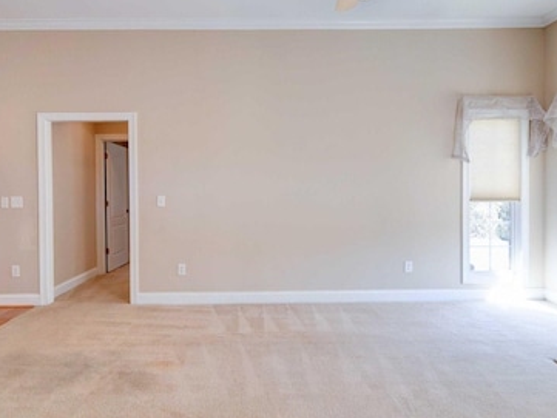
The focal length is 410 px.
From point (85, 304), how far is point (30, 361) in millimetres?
1511

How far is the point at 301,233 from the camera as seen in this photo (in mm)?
4586

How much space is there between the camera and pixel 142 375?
2760 mm

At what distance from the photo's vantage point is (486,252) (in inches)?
190

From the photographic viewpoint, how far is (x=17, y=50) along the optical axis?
4.27m

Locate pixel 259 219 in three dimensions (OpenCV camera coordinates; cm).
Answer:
(-22, 11, 455)

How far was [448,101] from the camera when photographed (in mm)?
4622

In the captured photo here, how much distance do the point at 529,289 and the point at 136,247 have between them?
4.41 m

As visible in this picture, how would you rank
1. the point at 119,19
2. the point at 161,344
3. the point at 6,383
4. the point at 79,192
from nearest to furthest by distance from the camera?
the point at 6,383, the point at 161,344, the point at 119,19, the point at 79,192

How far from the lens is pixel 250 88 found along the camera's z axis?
14.7 ft

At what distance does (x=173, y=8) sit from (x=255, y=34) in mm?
919

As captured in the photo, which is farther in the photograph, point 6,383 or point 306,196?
point 306,196

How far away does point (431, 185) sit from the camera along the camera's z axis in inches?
183

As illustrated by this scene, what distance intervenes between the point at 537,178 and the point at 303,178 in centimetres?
262

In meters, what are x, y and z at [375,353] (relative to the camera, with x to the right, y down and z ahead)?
(0.73, 1.10, 3.20)

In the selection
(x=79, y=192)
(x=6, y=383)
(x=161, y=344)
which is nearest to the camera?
(x=6, y=383)

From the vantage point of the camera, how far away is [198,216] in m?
4.50

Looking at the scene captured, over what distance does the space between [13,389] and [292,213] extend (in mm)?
2953

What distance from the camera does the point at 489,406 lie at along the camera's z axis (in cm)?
247

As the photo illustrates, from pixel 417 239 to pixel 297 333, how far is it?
1.89 meters

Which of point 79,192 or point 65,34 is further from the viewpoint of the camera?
point 79,192

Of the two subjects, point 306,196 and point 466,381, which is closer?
point 466,381

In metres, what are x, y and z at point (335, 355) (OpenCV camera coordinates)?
(0.42, 1.10, 3.16)
